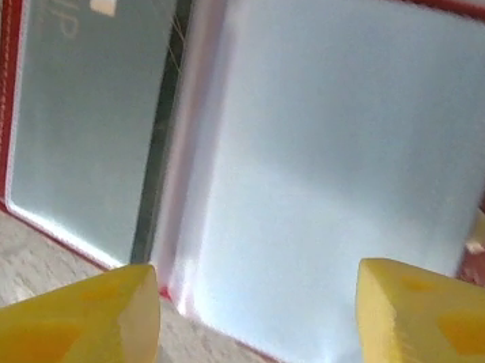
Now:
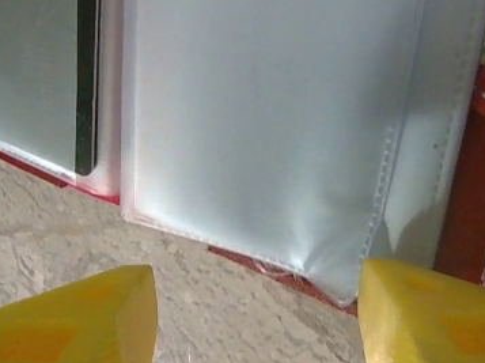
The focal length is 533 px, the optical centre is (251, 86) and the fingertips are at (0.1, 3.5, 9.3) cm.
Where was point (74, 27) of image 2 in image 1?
[143, 159]
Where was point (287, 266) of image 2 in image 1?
out of view
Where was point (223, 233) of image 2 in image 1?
[255, 337]
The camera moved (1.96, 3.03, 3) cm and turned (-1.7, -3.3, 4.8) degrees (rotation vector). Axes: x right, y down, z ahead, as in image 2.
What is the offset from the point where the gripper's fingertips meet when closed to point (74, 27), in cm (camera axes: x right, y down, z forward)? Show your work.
Same point in image 1: (143, 159)
Lens distortion: small
Without the rotation = (143, 159) rotated by (1.7, 3.3, -4.8) degrees = (181, 150)
Parallax in y = 150 - 27 = 123 px
Pixels from centre = 150 - 86 = 64 px
Depth = (focal length * move down - pixels from centre * move ahead) / parallax = (533 * 3.03 - 64 * 3) / 123 = (1614.99 - 192) / 123 = 1422.99 / 123 = 11.6 cm
Right of the camera = (x - centre x) * depth / focal length = (74 - 251) * 11.6 / 533 = -3.9 cm
Down from the camera = (y - centre y) * depth / focal length = (27 - 86) * 11.6 / 533 = -1.3 cm
From the fingertips = (right, down, depth) - fingertips = (-3.9, -1.3, 11.6) - (0.1, 3.5, 9.3) = (-4.0, -4.8, 2.3) cm
Between the fingers? no
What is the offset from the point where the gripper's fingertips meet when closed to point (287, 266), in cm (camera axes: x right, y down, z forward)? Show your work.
Same point in image 1: out of view, so can't triangulate
Depth by eye ~ 10.4 cm
Right of the camera = (x - centre x) * depth / focal length = (287 - 251) * 10.4 / 533 = 0.7 cm
Down from the camera = (y - centre y) * depth / focal length = (266 - 86) * 10.4 / 533 = 3.5 cm
From the fingertips = (right, down, depth) - fingertips = (0.7, 3.5, 10.4) - (0.1, 3.5, 9.3) = (0.6, 0.0, 1.1) cm
Between the fingers? maybe
